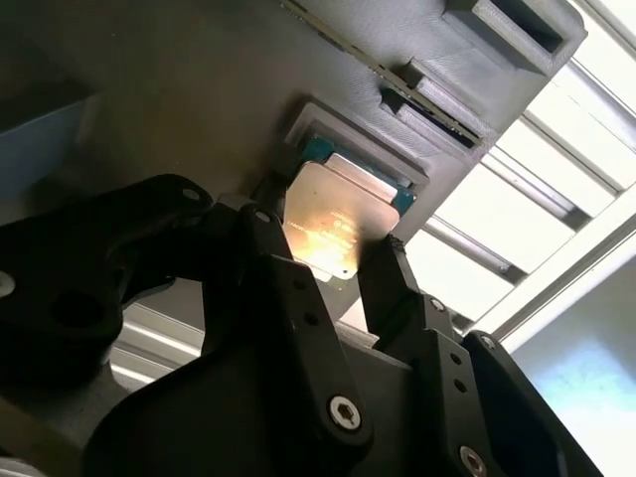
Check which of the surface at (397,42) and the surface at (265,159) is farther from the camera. The surface at (265,159)
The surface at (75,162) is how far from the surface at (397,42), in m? 0.136 m
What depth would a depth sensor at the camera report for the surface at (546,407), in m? 0.095 m
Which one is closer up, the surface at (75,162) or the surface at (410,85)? The surface at (410,85)
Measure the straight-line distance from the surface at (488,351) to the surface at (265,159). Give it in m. 0.108 m
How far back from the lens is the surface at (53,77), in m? 0.144 m
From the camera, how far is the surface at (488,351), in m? 0.107 m
